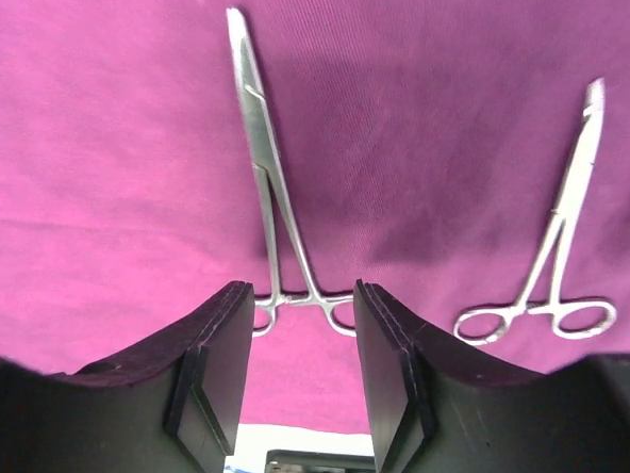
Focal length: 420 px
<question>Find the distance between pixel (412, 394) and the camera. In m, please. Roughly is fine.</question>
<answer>0.08</answer>
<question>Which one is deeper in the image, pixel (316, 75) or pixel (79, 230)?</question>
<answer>pixel (79, 230)</answer>
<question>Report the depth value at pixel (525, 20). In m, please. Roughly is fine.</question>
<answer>0.09</answer>
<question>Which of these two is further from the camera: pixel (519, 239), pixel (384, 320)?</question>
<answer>pixel (519, 239)</answer>
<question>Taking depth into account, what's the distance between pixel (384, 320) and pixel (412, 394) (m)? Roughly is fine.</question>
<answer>0.03</answer>
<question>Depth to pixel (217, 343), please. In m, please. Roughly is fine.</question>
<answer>0.09</answer>
